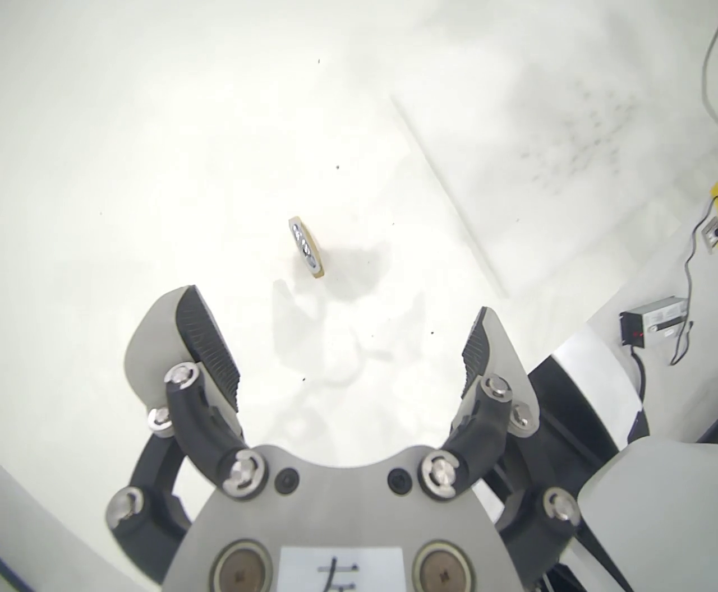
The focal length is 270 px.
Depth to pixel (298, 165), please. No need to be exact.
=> 21 centimetres
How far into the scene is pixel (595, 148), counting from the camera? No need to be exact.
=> 23 centimetres
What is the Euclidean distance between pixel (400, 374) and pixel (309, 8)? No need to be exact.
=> 30 centimetres
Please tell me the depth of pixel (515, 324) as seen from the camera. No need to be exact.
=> 24 centimetres
